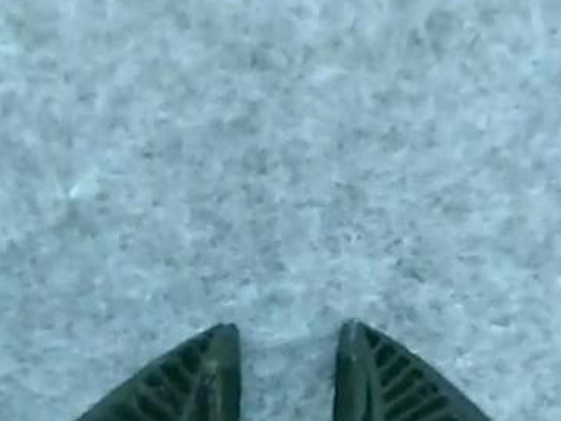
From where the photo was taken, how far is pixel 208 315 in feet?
0.44

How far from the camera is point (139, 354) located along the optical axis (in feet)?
0.44

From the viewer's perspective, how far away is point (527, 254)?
136 mm

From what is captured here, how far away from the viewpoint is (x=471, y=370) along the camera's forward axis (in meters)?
0.14

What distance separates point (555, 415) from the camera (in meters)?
0.14

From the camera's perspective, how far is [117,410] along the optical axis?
0.10 metres

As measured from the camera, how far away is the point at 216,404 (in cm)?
11.3
